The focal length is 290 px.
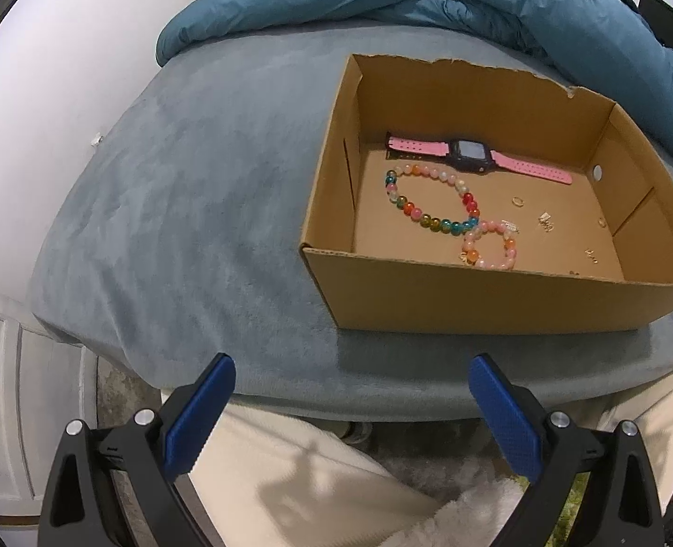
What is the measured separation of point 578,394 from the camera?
0.535ft

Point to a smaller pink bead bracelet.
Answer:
(489,261)

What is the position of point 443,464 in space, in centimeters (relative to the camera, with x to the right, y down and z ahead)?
(26.2, 47.3, 57.1)

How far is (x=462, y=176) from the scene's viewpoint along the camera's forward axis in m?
0.26

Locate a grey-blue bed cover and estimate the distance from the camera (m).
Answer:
(183,188), 0.307 m

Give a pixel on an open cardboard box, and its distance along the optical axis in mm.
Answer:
(480, 302), 133 mm

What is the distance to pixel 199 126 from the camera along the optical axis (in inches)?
14.53

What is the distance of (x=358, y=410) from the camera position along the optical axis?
0.21m

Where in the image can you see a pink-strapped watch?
[471,153]

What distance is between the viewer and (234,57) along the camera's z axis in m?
0.48

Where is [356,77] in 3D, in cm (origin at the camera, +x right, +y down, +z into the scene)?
(1.5, -16.9, 20.9)

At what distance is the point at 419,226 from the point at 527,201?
12.1cm

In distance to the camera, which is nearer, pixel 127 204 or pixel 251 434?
pixel 251 434

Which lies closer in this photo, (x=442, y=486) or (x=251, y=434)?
(x=251, y=434)

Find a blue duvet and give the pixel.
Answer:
(489, 4)

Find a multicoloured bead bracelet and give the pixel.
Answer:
[423,216]

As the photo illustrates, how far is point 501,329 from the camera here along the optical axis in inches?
6.65

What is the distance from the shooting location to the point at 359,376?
7.96 inches

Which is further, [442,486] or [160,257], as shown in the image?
[442,486]

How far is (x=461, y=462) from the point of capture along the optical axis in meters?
0.56

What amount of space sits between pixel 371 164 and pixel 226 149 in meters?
0.19

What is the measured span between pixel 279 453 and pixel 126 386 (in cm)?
92.6

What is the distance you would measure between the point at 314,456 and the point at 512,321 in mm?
198
